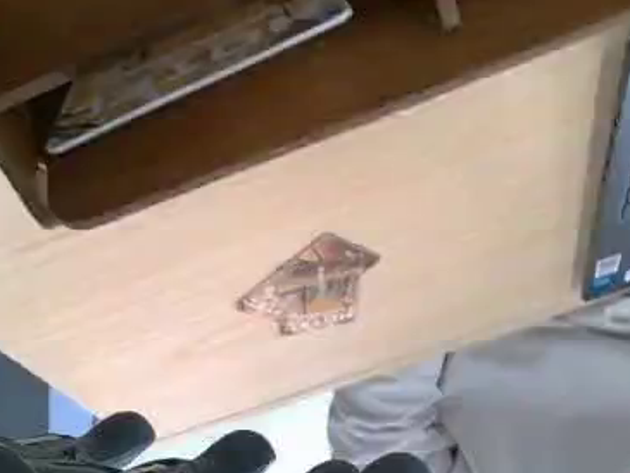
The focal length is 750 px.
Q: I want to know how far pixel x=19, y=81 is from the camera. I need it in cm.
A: 15.4 centimetres
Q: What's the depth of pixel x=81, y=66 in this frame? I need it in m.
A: 0.153 metres
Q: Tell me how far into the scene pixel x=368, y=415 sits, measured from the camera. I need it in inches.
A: 33.7 inches
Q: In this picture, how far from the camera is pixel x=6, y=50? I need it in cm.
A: 16.2 centimetres
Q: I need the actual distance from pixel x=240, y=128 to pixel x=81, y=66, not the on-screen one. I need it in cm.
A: 3.6 centimetres
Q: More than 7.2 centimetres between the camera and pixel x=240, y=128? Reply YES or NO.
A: YES
